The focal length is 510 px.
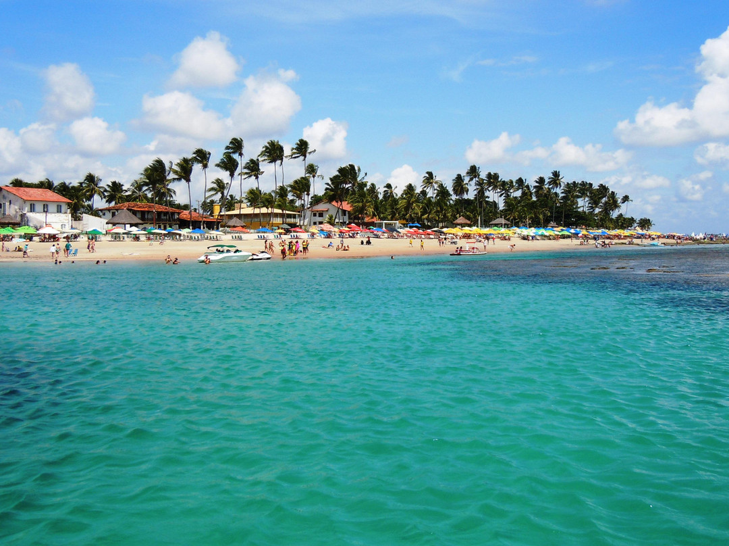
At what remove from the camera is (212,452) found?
7500 millimetres

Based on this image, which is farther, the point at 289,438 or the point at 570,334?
the point at 570,334

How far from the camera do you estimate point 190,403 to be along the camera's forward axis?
9.61 meters

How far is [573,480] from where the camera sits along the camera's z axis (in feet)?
21.9

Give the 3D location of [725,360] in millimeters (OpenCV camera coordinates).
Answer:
(8907, 2158, 12484)

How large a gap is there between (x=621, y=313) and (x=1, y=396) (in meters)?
20.0

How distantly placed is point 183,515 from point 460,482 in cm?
344

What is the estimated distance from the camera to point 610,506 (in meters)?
6.05

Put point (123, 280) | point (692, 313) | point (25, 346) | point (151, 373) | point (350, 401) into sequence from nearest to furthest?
point (350, 401) < point (151, 373) < point (25, 346) < point (692, 313) < point (123, 280)

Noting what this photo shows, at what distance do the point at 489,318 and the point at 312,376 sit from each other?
959 centimetres

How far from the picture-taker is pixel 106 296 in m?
25.8

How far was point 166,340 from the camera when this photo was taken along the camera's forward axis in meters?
15.3

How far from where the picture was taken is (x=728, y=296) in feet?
84.6

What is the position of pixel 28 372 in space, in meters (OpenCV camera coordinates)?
(-7.82, 2.32, 11.78)

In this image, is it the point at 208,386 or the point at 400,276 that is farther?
the point at 400,276

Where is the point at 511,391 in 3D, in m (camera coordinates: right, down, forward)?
(2.95, 2.38, 10.16)

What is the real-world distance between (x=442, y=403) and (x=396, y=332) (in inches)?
278

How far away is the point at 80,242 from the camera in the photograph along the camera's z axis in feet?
199

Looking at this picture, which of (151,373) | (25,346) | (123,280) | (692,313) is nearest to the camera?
(151,373)

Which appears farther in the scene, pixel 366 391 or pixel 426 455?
pixel 366 391

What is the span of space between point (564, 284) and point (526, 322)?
49.9 ft

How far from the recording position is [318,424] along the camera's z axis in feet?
28.1

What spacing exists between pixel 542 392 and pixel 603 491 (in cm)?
379
